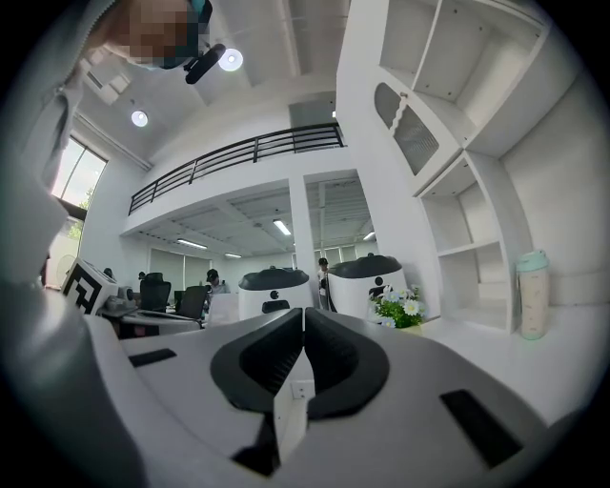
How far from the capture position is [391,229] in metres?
1.207

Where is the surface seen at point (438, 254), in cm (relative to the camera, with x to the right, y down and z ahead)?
(48.9, 4.5, 42.4)

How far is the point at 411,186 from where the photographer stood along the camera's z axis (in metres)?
0.505

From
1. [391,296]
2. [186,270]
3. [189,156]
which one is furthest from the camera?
[186,270]

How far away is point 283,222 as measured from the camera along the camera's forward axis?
3.258 m

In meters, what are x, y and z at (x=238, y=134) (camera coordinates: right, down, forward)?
(-1.469, -2.318, 2.535)

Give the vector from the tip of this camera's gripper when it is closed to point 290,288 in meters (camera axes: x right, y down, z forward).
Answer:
(-0.096, 0.237, 0.767)

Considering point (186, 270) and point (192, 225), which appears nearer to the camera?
point (192, 225)

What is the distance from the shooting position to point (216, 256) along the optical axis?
5.639 meters

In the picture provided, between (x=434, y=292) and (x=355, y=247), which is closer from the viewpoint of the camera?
(x=434, y=292)

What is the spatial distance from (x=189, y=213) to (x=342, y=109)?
3.580 metres

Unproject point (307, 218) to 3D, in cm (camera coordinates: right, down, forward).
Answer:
(0.8, -28.4, 174.8)

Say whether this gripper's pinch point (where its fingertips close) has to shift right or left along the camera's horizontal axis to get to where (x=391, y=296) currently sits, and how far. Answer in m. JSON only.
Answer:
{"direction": "right", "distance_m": 0.226}

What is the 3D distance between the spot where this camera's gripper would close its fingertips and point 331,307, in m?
0.968

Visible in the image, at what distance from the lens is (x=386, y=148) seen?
0.964 metres

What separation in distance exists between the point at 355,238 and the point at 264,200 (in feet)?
13.804

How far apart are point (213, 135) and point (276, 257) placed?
172.48 inches

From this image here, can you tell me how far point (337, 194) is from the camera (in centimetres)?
284.6

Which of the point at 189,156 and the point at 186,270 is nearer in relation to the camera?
the point at 189,156

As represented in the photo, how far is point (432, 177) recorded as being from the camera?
1.244ft

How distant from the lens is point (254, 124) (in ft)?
8.454

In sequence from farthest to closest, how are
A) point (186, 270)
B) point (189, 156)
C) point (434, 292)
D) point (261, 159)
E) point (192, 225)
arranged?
1. point (186, 270)
2. point (192, 225)
3. point (189, 156)
4. point (261, 159)
5. point (434, 292)

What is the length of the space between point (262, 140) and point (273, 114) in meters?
0.975

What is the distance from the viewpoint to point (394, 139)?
1.731 ft

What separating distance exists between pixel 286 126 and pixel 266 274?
3066 mm

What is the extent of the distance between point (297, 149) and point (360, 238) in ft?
14.639

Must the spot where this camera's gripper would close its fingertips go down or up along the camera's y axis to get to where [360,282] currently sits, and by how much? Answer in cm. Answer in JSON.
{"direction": "down", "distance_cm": 18.9}
